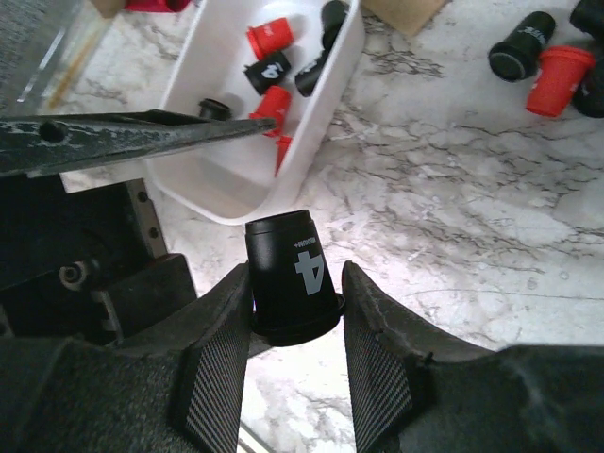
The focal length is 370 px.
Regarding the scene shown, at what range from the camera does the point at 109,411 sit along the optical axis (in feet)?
0.137

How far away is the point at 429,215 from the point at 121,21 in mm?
487

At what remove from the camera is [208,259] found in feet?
1.345

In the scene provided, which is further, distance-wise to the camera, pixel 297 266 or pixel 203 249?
pixel 203 249

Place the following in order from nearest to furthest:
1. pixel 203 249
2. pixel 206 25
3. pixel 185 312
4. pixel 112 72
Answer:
pixel 185 312 → pixel 206 25 → pixel 203 249 → pixel 112 72

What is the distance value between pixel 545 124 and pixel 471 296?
0.146 m

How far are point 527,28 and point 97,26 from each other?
1.751 feet

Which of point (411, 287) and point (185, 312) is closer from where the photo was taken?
point (185, 312)

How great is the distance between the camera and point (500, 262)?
0.952ft

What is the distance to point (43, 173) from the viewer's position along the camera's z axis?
13.3 centimetres

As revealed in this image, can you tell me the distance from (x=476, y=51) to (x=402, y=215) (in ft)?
0.495

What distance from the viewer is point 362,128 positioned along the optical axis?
0.346 meters

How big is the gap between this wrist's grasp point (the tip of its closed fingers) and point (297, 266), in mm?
21

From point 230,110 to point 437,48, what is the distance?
0.217 meters

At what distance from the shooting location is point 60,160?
0.432 ft

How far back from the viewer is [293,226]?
0.425ft

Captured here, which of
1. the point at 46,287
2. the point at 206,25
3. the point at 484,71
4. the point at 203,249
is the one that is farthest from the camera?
the point at 203,249

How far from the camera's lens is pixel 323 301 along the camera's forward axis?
0.130 meters

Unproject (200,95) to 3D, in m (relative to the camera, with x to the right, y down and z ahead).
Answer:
(-0.111, -0.142, 0.394)

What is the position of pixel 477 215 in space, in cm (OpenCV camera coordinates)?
(14.0, -1.1, 30.0)

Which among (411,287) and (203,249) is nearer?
(411,287)

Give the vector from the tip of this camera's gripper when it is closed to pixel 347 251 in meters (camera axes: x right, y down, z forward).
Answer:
(0.046, 0.003, 0.195)

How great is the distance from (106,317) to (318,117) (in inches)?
8.92

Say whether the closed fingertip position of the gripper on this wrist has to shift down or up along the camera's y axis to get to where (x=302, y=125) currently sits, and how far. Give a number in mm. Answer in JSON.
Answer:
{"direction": "up", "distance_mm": 102}

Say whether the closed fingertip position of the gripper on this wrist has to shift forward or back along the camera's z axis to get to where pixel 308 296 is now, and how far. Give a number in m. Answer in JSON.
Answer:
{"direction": "back", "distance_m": 0.021}

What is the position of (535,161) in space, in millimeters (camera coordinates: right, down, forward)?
(180, -52, 285)

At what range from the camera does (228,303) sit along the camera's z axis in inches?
3.94
